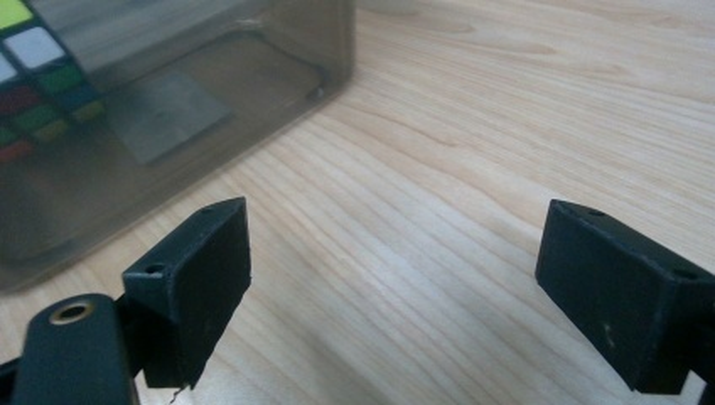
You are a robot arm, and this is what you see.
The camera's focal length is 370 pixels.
[request] what depth is the spot at pixel (x=530, y=301) at
Roughly is fine.
[reply] 12 centimetres
[request] Find the distance between the spot at pixel (x=413, y=377) and the camera. Roughly is fine.
[reply] 11 centimetres
[request] How far away does the spot at pixel (x=265, y=358) sit from the point where this was shot? Roughly is fine.
[reply] 11 centimetres
[request] How far away does the spot at pixel (x=574, y=132) sit from the point where this was shot? Roughly is fine.
[reply] 16 centimetres
[request] What is the depth value of the spot at pixel (x=301, y=108)? Roughly is fine.
[reply] 19 centimetres
[request] At what distance from the camera does the spot at pixel (x=663, y=350) appear? Roughly is fine.
[reply] 6 centimetres
[request] How far from the spot at pixel (x=413, y=377) is the spot at pixel (x=27, y=26)? Roughly is fine.
[reply] 20 centimetres
